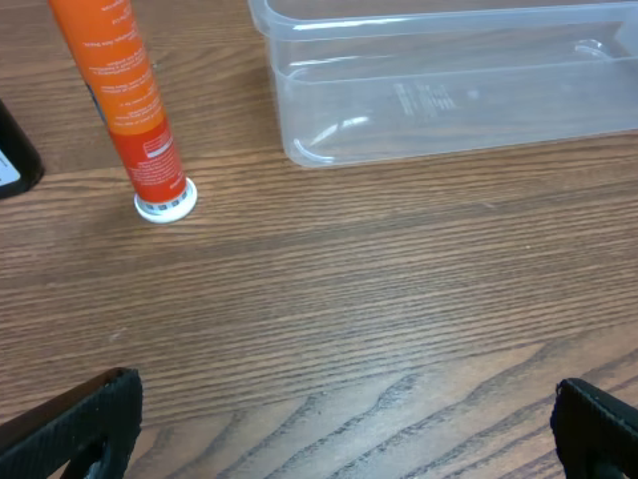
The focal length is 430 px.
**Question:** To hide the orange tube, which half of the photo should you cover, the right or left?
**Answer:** Left.

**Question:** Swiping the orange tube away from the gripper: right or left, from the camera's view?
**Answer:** Left.

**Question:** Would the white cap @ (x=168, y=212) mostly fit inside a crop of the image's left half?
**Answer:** Yes.

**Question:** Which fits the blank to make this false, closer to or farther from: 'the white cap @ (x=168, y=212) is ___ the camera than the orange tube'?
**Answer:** Closer to.

